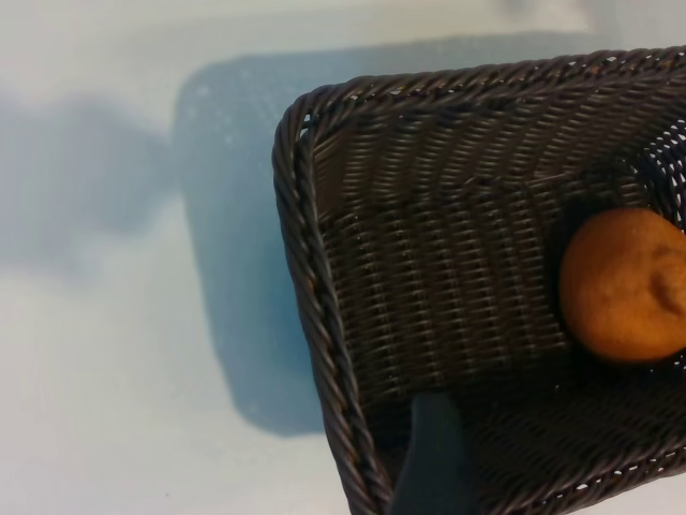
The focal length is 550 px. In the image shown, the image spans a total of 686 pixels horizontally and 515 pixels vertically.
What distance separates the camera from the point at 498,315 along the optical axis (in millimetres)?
287

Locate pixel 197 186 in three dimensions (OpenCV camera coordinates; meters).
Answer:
(-0.071, -0.027, 0.259)

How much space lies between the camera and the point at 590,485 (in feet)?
0.731

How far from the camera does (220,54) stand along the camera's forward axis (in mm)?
267

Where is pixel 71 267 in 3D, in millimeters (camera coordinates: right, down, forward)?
(-120, 10, 240)

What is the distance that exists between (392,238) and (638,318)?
0.125 m

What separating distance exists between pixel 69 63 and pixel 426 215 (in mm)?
177

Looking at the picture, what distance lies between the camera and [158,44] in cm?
25.8

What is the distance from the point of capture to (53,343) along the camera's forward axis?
23.6cm

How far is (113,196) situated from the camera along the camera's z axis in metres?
0.248

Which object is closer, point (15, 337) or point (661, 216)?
point (15, 337)

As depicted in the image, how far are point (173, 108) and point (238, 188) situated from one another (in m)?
0.047

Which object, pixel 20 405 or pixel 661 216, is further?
pixel 661 216

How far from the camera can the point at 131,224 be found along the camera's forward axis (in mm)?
249

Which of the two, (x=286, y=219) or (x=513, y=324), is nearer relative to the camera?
(x=286, y=219)

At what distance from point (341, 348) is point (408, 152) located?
9.5 centimetres

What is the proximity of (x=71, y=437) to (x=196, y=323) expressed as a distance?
68mm

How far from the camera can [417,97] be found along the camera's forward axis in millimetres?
214

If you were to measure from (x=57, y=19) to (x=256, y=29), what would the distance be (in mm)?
88

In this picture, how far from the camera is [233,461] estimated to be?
0.253 m

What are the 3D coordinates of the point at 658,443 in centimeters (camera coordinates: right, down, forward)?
(13.0, 8.4, 23.5)
